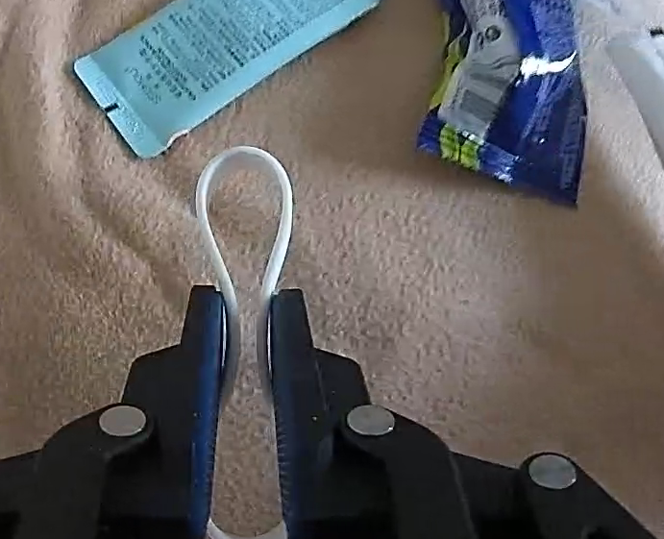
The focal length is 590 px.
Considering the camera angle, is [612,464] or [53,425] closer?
[53,425]

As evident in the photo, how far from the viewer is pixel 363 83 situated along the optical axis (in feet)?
0.56

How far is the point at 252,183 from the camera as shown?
0.15m

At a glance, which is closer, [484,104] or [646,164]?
[484,104]

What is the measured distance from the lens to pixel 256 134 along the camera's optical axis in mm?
156

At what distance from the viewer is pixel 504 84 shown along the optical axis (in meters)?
0.16

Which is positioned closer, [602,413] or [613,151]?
[602,413]

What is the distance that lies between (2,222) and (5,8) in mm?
67

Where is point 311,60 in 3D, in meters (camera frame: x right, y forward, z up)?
(-0.005, 0.167, 0.061)

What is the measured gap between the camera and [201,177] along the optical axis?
14.9 centimetres

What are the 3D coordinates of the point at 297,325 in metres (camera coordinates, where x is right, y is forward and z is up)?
(-0.006, 0.107, -0.010)

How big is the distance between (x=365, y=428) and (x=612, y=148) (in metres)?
0.16

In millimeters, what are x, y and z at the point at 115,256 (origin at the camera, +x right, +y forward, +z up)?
(-52, 138, 2)

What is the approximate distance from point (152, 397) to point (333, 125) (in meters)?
0.10

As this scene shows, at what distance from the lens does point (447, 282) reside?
0.16 m

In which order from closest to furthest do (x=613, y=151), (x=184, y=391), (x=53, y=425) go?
(x=184, y=391) → (x=53, y=425) → (x=613, y=151)

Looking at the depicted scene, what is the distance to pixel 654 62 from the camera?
0.563ft

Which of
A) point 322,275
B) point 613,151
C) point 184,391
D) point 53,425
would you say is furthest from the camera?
point 613,151

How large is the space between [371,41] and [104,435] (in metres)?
0.14

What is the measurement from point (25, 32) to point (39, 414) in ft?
0.35

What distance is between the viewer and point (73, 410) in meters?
0.13

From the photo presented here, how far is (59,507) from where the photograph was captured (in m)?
0.06

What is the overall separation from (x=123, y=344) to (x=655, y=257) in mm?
172
